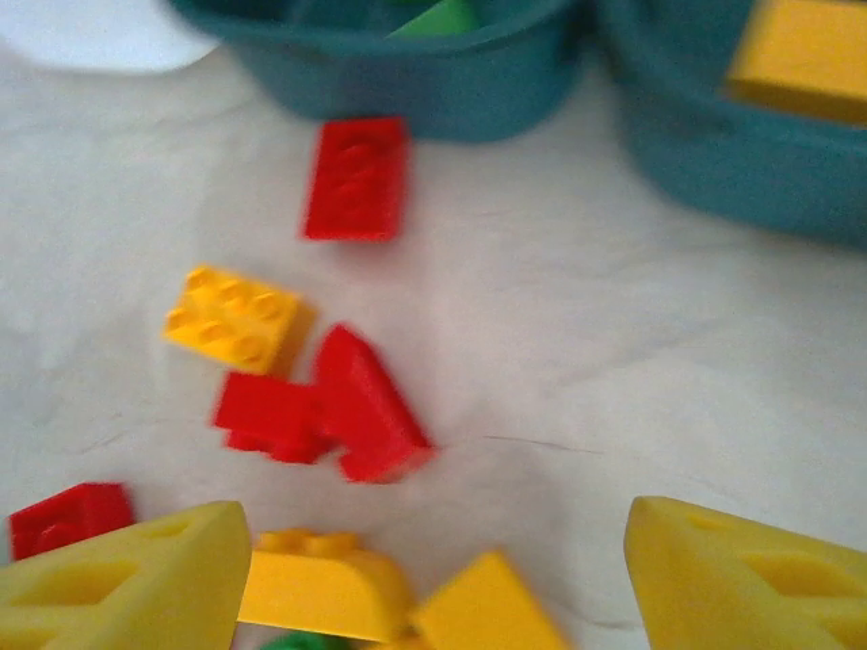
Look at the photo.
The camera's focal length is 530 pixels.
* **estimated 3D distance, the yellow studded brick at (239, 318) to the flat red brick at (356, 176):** 0.067 m
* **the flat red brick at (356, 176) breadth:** 0.035 m
